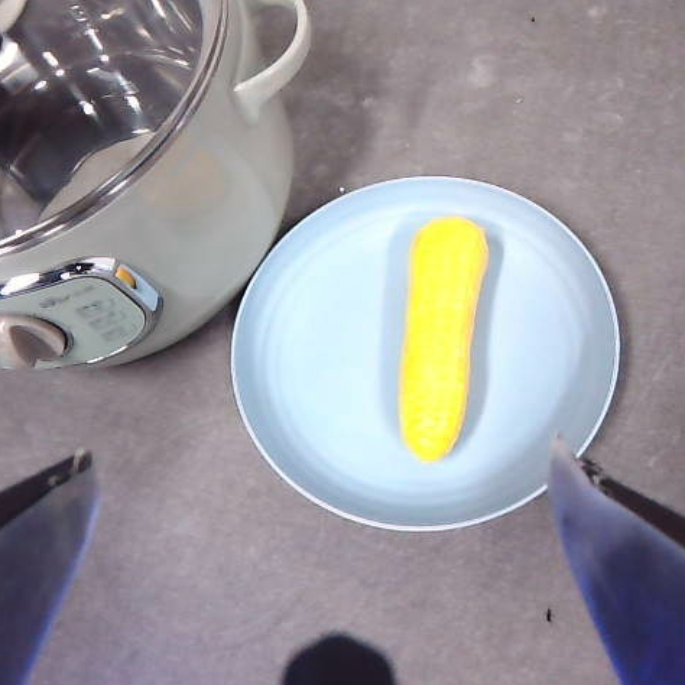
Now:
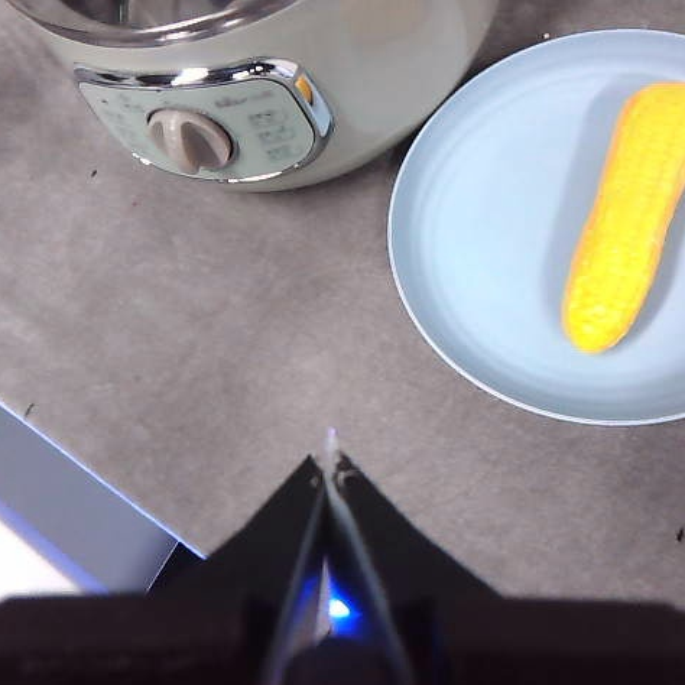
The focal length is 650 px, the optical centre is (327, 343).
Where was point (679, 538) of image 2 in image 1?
[549, 618]
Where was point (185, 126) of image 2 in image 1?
[14, 329]
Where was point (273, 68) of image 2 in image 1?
[92, 266]
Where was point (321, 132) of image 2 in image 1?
[151, 308]
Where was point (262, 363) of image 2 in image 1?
[134, 536]
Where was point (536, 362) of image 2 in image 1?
[391, 478]
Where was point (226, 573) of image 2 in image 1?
on the gripper
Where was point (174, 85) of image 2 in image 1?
[1, 294]
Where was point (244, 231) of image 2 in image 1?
[99, 406]
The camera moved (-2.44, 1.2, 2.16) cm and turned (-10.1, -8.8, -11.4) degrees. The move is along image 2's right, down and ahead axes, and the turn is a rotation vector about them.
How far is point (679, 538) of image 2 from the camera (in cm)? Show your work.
Match in image 1: (549, 618)
Lens distortion: small
Without the rotation = (549, 618) rotated by (10.1, 8.8, 11.4) degrees = (600, 550)
Disparity in x = 600 - 679 = -79 px
Pixels from centre = 600 - 327 = 273 px
Depth = (focal length × move right - pixels from centre × move ahead) / disparity = (650 × (-2.44) - 273 × 2.16) / (-79) = (-1586 - 589.68) / (-79) = -2175.68 / (-79) = 27.5 cm
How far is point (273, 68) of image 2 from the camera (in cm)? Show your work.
Match in image 1: (92, 266)
Lens distortion: small
Without the rotation = (92, 266) rotated by (10.1, 8.8, 11.4) degrees = (223, 116)
Disparity in x = 223 - 273 = -50 px
Pixels from centre = 223 - 327 = -104 px
Depth = (focal length × move right - pixels from centre × move ahead) / disparity = (650 × (-2.44) - (-104) × 2.16) / (-50) = (-1586 - (-224.64)) / (-50) = -1361.36 / (-50) = 27.2 cm
